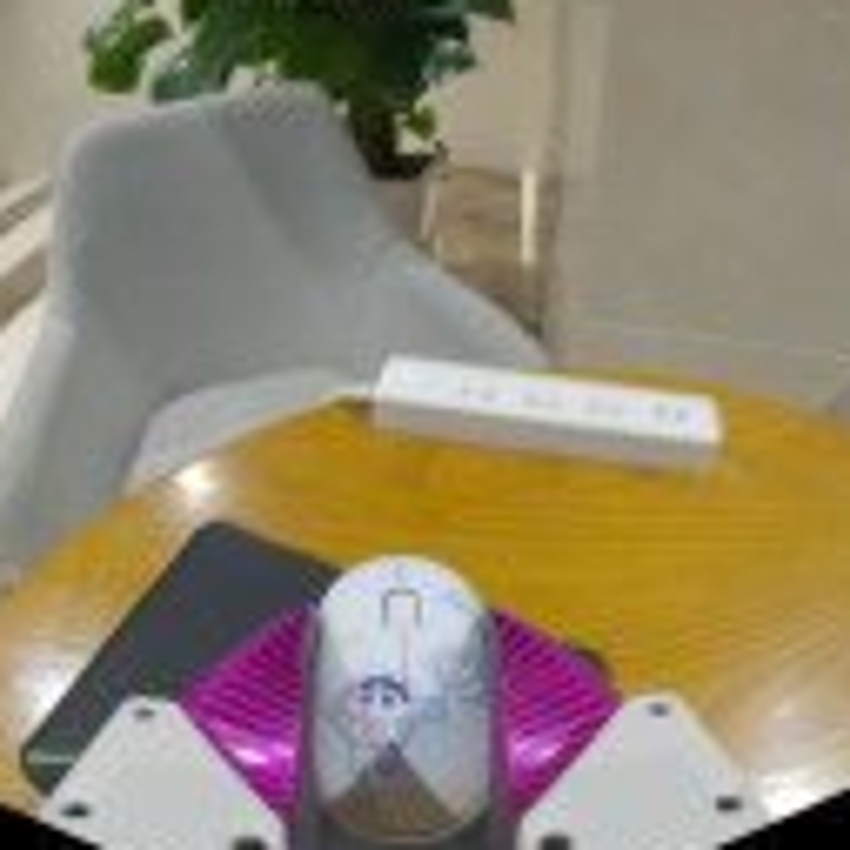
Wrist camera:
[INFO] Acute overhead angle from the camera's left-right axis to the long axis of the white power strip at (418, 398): 12°
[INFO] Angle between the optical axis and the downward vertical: 48°
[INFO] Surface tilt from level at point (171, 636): 1°
